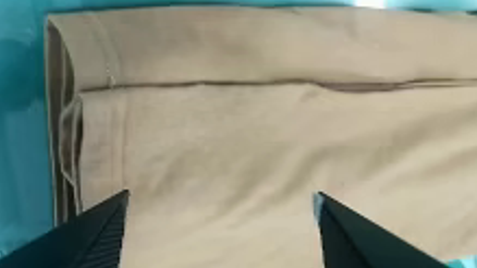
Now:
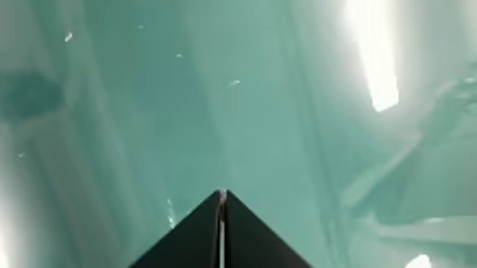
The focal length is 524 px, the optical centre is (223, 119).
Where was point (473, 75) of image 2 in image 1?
out of view
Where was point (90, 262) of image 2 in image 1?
out of view
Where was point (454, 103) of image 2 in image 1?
out of view
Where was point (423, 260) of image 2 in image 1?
out of view
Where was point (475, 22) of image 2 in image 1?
out of view
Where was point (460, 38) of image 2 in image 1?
out of view
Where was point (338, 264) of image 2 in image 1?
out of view
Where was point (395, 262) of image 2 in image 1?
out of view
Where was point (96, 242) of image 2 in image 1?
out of view
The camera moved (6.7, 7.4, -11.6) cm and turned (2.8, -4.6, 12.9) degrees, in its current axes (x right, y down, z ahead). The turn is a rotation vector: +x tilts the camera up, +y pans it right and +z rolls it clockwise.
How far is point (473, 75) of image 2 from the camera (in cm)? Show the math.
Same point in image 1: out of view, so can't triangulate
Estimated depth: about 52.9 cm
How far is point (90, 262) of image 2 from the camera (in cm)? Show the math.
Same point in image 1: out of view, so can't triangulate
Estimated depth: about 41.3 cm
